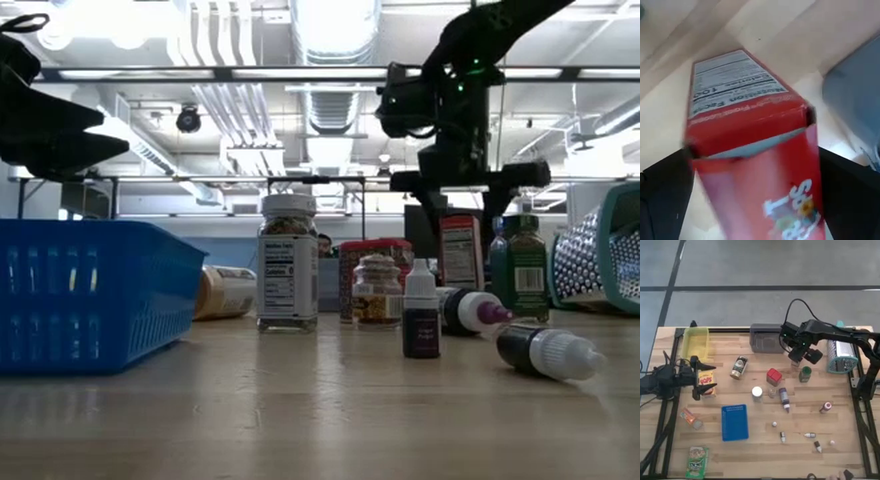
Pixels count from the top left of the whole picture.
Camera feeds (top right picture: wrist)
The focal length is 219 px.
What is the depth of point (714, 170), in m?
0.06
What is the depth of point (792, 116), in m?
0.06
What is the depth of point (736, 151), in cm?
6.2
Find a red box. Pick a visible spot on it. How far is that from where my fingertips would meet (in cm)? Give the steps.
Where the fingertips would meet: at (755, 156), depth ≈ 10.9 cm
Red box: at (755, 160), depth ≈ 6.1 cm
Forward = object depth − fingertip depth = 6.1 − 10.9 = -4.8 cm
Right of the fingertips ≈ -0.5 cm
Down from the fingertips ≈ -0.7 cm
Distance = √(forward² + right² + down²) = √((-4.8)² + (-0.5)² + (-0.7)²) = 4.9 cm
